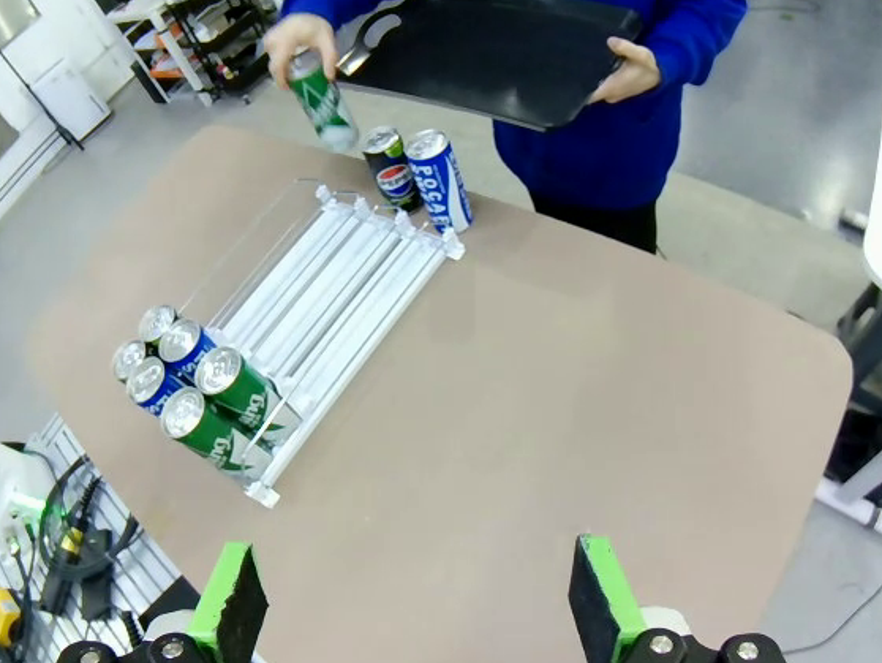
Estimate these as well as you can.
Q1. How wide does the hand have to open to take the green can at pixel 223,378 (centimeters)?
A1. 4.8 cm

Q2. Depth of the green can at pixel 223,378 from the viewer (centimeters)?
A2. 51.1 cm

